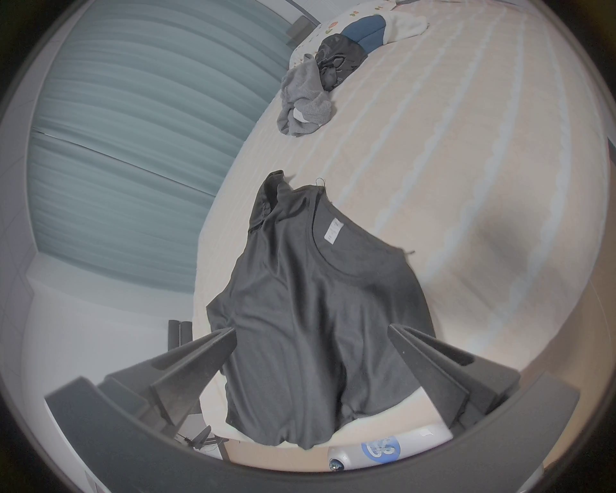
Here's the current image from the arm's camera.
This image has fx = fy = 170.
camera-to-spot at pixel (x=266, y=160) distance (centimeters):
51.0
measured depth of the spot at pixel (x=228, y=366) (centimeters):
34.3
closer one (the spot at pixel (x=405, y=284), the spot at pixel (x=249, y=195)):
spot at pixel (x=405, y=284)
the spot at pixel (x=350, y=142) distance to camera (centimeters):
24.9
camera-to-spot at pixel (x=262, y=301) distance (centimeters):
30.9
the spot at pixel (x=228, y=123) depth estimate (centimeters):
110.7
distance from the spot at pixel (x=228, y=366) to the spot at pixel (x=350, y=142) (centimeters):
56.4
